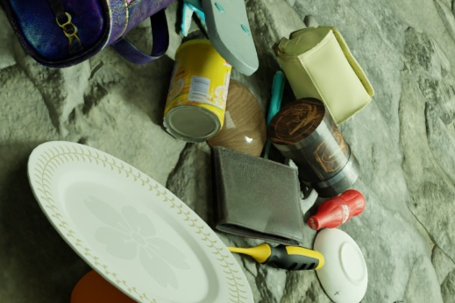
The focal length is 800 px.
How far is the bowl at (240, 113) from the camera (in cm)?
97.7
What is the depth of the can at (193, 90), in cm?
91.0
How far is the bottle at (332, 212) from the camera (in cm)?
104.7
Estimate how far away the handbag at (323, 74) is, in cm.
107.0
